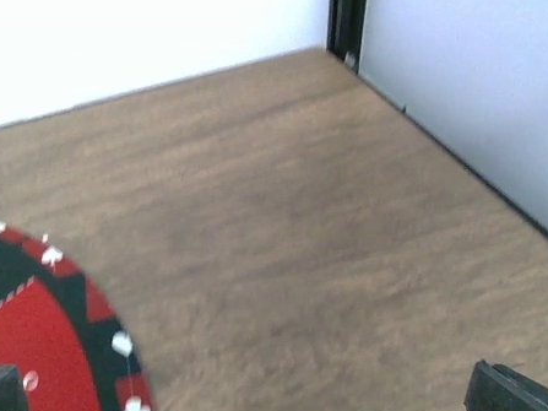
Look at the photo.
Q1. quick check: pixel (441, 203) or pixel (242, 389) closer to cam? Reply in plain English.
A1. Looking at pixel (441, 203) and pixel (242, 389), what sits nearer the lens is pixel (242, 389).

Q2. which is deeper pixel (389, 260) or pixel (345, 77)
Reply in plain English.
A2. Of pixel (389, 260) and pixel (345, 77), the camera is farther from pixel (345, 77).

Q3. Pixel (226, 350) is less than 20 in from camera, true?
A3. yes

